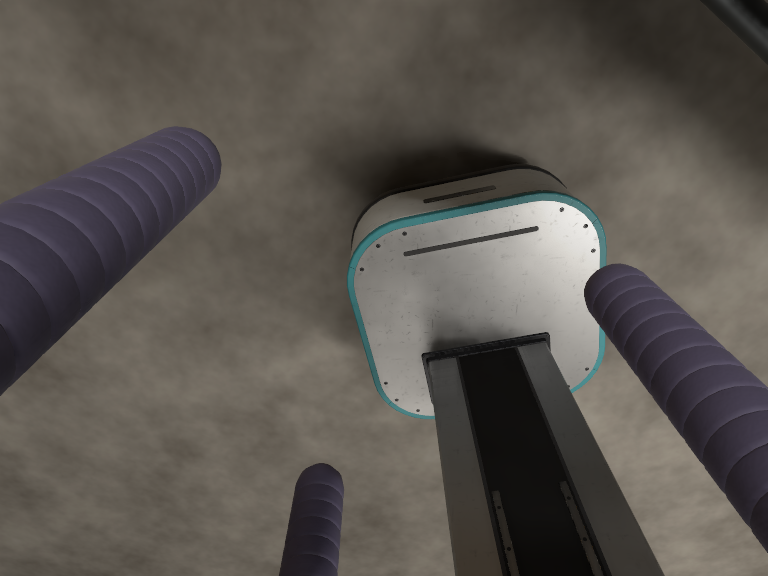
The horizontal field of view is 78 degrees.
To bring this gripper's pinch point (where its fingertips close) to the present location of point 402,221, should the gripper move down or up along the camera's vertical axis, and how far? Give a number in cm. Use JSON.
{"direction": "up", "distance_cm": 13.0}

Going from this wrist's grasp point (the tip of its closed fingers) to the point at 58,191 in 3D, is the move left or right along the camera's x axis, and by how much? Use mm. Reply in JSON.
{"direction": "left", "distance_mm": 42}

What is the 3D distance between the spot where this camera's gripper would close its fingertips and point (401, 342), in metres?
0.846

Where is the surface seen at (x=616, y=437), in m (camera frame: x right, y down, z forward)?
(0.728, 0.468, 1.475)

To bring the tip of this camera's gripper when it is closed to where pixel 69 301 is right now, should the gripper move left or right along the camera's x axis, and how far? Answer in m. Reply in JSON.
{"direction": "left", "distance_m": 0.036}

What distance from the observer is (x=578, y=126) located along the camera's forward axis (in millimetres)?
1018

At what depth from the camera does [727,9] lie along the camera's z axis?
0.707m

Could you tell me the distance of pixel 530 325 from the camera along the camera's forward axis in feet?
3.146

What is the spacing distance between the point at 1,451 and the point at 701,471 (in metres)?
2.272

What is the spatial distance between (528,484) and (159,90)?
3.344ft

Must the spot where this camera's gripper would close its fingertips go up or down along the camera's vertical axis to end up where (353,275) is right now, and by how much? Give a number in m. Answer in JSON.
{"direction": "up", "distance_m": 0.034}

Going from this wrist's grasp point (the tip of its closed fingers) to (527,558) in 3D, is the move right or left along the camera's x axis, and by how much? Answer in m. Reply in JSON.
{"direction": "right", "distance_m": 0.184}

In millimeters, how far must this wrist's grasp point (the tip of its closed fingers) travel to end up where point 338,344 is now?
1176

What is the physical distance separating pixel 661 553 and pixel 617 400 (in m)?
0.837

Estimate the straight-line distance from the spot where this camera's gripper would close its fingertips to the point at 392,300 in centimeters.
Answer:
79.0

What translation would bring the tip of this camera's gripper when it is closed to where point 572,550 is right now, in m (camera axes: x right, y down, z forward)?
(0.240, 0.321, 0.455)

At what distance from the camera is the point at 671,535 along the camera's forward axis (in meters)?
1.718

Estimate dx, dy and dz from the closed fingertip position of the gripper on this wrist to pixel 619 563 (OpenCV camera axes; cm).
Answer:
(28.7, 32.4, 43.0)

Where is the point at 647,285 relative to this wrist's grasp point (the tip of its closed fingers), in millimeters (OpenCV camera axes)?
(66, -11, -26)

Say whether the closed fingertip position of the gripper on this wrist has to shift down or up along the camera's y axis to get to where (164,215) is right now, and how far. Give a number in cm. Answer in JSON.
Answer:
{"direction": "up", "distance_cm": 2.3}
